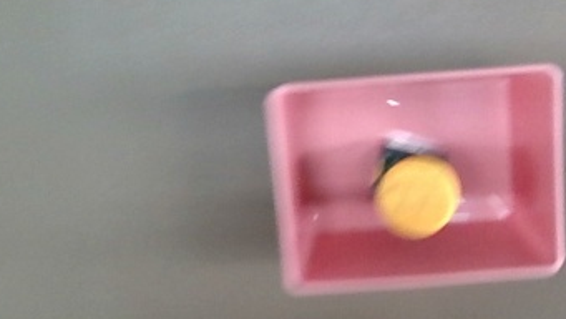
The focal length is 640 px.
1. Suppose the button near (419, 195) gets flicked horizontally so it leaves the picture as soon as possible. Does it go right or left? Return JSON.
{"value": "right"}
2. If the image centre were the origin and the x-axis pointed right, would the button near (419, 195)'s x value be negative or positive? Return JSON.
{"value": "positive"}
